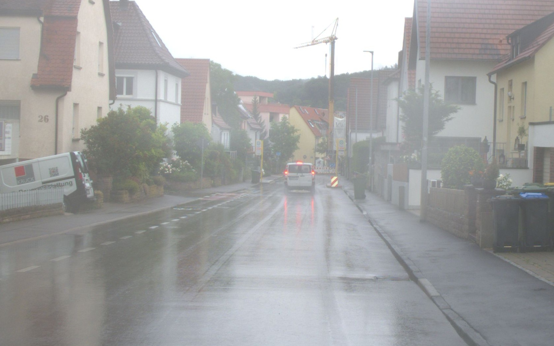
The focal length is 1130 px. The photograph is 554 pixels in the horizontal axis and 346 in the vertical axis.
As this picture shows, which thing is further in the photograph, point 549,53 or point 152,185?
point 152,185

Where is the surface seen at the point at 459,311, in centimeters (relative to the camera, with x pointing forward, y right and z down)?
(1180, 190, 144)

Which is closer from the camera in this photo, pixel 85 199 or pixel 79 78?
pixel 85 199

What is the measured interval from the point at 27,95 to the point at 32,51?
1651 mm

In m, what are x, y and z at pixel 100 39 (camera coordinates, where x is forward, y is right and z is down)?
(46.72, -7.28, -5.49)

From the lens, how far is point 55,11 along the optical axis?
42.8m

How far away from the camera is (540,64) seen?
41.6 meters

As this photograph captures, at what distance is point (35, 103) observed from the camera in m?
42.5

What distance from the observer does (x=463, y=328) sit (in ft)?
35.4

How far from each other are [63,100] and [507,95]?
64.0ft

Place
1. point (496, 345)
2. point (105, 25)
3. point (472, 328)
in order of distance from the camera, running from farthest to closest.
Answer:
point (105, 25)
point (472, 328)
point (496, 345)

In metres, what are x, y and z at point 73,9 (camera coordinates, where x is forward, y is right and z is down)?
(43.05, -7.71, -6.19)

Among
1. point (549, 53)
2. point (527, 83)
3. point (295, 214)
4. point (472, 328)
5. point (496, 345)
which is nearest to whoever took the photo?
point (496, 345)

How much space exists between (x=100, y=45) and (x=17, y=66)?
4.99 metres

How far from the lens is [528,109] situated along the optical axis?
44007mm

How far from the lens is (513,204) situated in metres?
18.6

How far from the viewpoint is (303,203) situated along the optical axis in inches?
2655

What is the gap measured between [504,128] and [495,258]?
32.9 m

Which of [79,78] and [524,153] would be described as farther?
[524,153]

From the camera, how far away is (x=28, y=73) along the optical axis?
139 feet

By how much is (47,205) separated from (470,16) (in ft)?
106

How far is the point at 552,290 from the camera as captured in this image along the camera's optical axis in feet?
42.5

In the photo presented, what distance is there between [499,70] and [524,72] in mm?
9822
